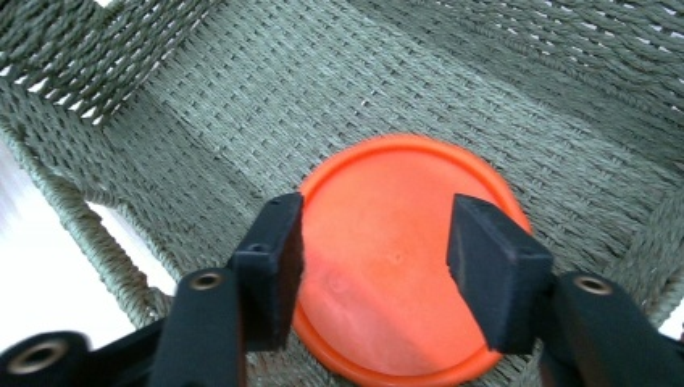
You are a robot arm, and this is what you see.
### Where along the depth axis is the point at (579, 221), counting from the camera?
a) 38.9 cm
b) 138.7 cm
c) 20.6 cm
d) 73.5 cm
c) 20.6 cm

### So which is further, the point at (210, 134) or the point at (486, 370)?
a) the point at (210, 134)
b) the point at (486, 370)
a) the point at (210, 134)

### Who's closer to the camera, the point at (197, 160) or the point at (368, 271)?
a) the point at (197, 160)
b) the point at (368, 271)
b) the point at (368, 271)

